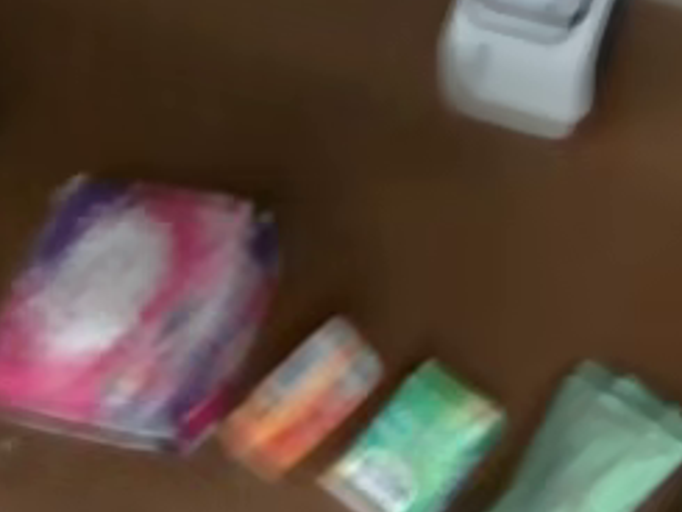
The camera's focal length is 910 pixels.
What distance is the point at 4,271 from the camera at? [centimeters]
62.7 cm

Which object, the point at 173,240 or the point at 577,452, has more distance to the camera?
the point at 173,240

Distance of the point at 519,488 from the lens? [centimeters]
43.6 cm

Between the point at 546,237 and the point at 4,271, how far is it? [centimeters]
34.4 cm

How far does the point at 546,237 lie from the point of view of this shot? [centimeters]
53.2 cm

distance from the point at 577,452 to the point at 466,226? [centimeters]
17.3 cm

